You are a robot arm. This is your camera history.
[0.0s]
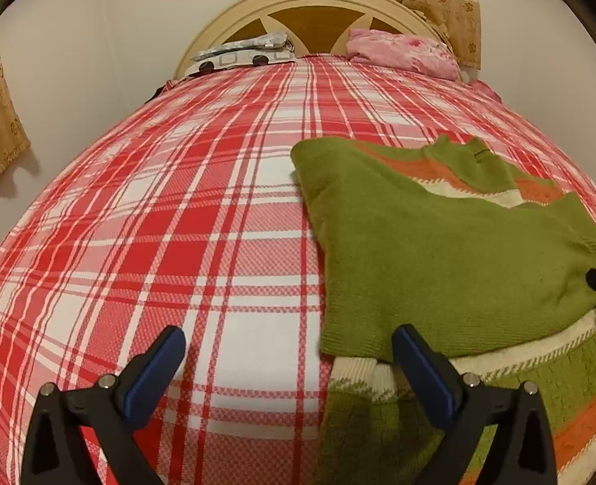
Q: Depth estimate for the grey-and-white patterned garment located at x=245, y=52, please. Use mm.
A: 973 millimetres
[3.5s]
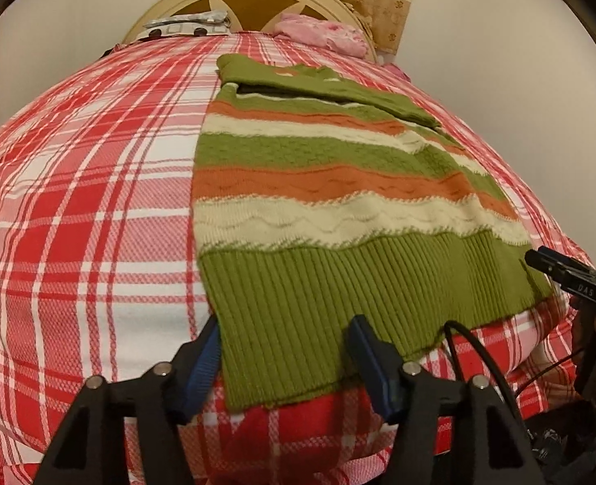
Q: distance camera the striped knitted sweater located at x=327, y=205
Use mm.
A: 158 millimetres
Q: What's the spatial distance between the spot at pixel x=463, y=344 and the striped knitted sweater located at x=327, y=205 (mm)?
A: 133 millimetres
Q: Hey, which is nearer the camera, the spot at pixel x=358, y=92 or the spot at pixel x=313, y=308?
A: the spot at pixel x=313, y=308
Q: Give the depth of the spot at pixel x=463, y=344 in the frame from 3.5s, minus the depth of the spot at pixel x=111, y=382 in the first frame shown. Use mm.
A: 76 millimetres
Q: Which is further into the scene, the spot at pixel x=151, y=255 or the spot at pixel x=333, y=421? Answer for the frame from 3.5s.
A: the spot at pixel x=151, y=255
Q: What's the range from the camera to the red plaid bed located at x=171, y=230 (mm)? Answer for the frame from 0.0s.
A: 176 millimetres
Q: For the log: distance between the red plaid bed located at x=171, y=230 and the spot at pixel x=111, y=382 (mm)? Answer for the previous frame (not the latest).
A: 138 millimetres
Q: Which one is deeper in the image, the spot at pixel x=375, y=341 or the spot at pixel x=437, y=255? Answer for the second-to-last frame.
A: the spot at pixel x=437, y=255
